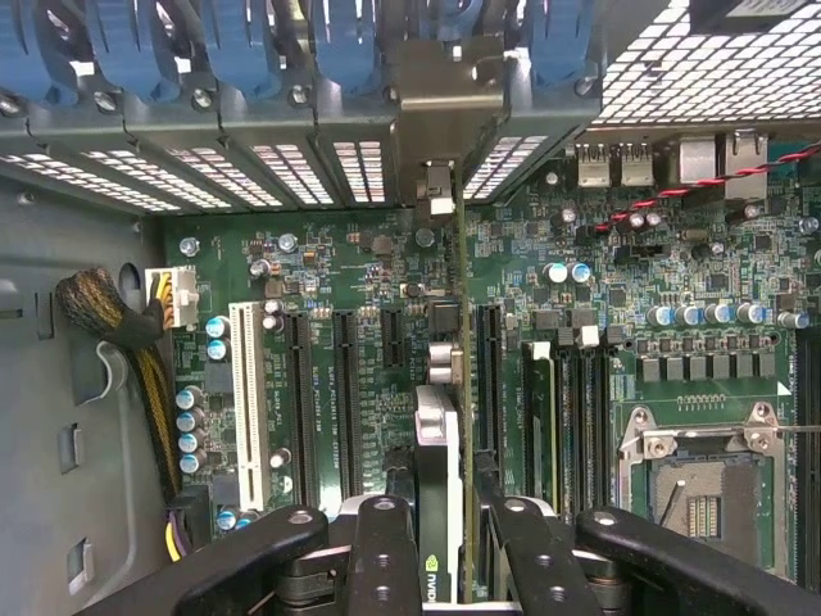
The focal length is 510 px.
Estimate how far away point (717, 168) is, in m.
0.195
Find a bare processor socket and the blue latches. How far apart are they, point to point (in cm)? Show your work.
Bare processor socket: at (707, 488), depth ≈ 22.3 cm
Blue latches: at (255, 50), depth ≈ 9.4 cm
Difference in the image plane ≈ 20.6 cm
Depth difference = 22.3 - 9.4 = 12.9 cm
Straight-line distance = √(difference in the image plane² + depth difference²) = √(20.6² + 12.9²) = 24.3 cm
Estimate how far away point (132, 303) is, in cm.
19.5
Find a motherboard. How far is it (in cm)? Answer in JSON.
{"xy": [359, 256], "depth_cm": 21.6}
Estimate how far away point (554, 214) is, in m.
0.218
